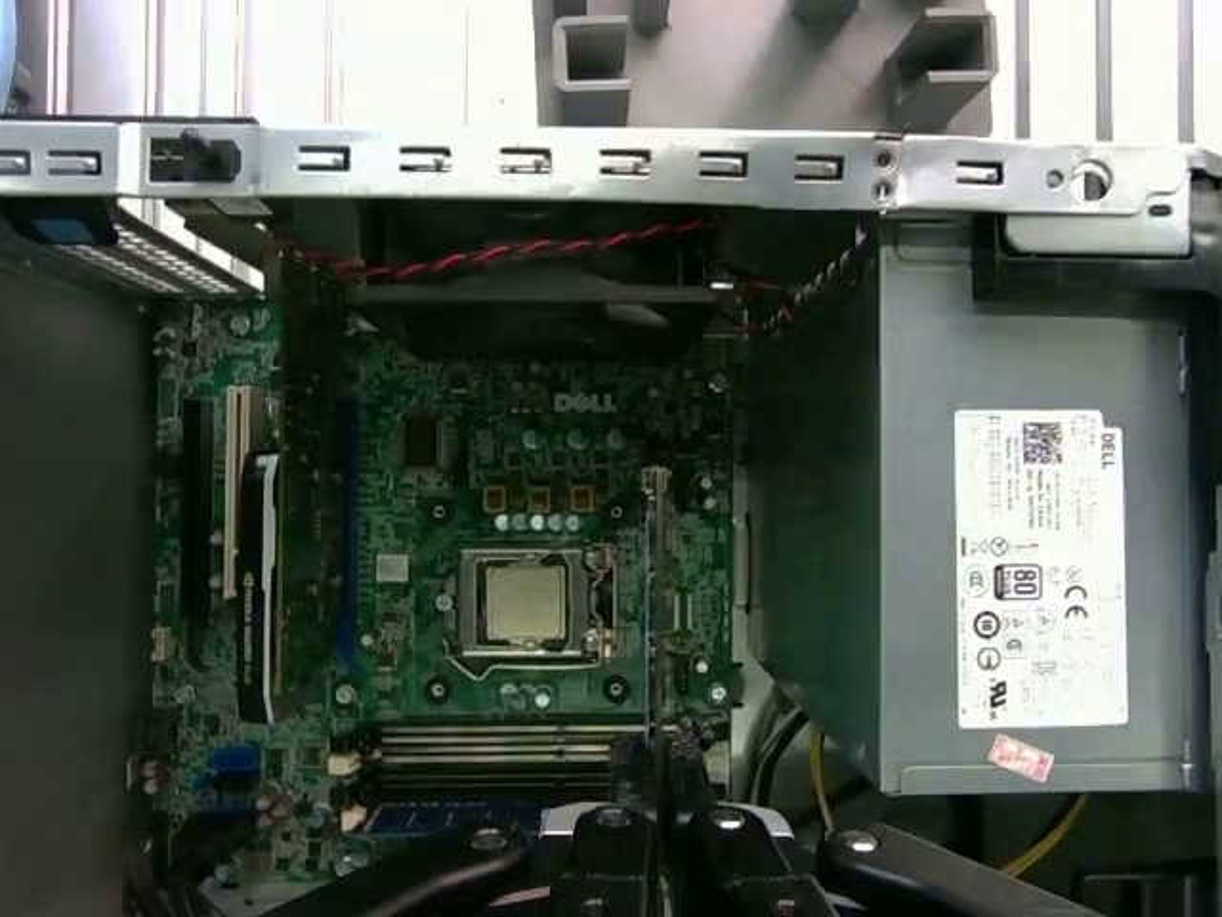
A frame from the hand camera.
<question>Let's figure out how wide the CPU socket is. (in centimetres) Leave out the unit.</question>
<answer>5.6</answer>
